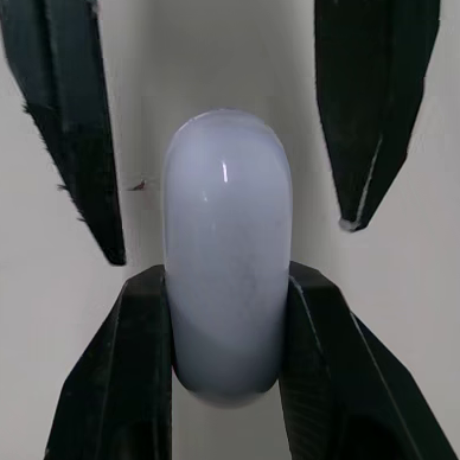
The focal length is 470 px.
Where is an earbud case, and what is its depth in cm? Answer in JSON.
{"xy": [227, 204], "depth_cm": 7.1}
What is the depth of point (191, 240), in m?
0.073
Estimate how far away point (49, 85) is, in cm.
7.2
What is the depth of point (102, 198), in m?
0.079
